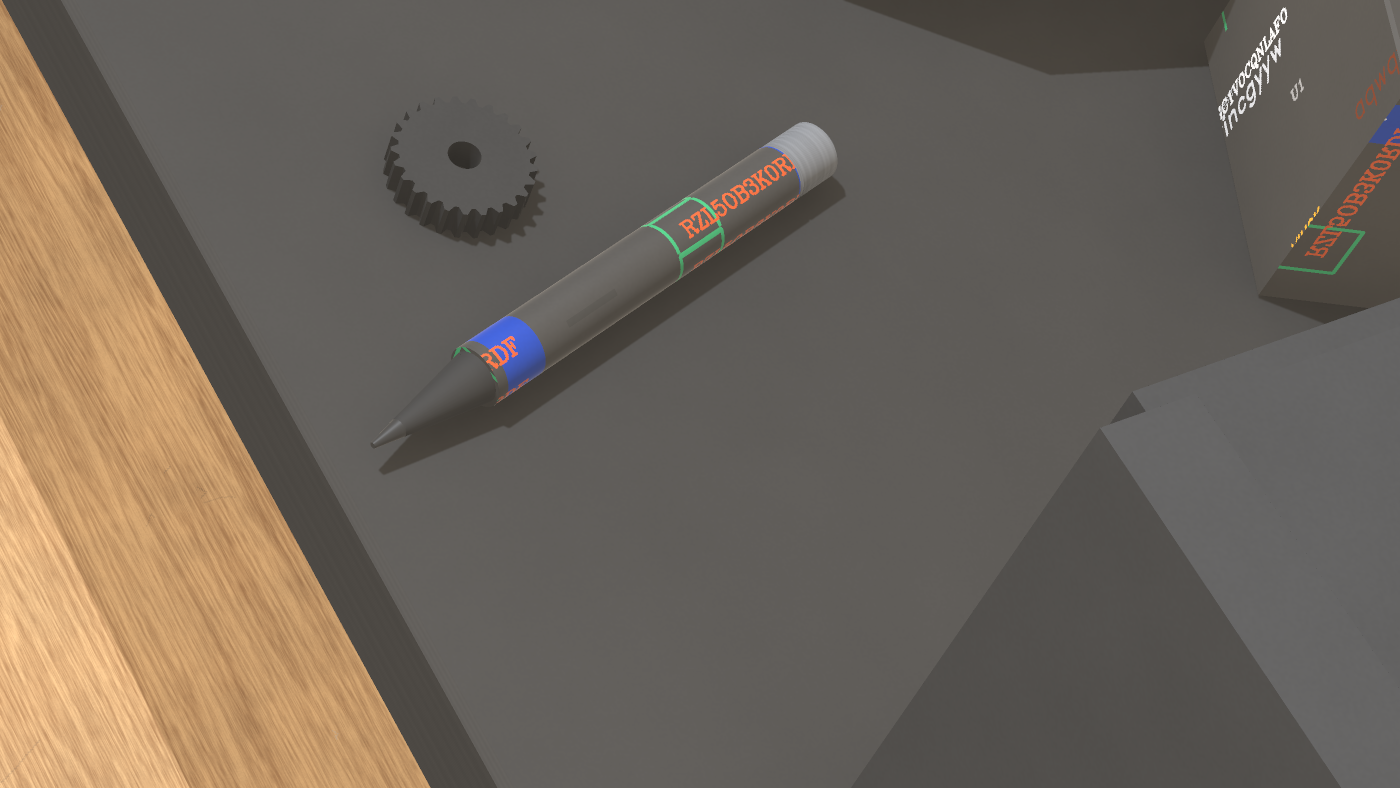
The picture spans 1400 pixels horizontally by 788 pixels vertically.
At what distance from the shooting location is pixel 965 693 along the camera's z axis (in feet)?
1.466

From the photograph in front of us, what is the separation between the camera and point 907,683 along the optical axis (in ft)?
1.973

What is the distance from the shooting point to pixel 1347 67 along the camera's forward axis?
0.654 metres

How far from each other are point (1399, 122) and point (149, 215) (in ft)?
0.829

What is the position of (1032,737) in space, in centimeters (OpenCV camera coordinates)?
(4.6, 4.7, 43.5)

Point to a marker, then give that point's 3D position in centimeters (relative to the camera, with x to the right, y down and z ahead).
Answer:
(620, 279), at (-1.6, -2.3, 62.1)

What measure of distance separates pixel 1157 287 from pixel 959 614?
0.340 feet

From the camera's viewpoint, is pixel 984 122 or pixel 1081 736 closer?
pixel 1081 736

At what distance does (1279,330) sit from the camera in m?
0.681

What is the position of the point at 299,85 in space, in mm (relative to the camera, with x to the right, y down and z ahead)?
(-82, -63, 642)

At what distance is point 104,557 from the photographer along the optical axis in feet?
4.446

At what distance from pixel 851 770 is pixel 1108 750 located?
170mm

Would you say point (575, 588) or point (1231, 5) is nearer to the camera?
point (575, 588)

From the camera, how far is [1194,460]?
0.404 meters

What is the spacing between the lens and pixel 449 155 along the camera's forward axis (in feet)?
2.093

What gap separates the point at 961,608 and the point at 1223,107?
158mm

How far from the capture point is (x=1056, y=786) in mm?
434

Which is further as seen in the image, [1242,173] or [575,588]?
[1242,173]
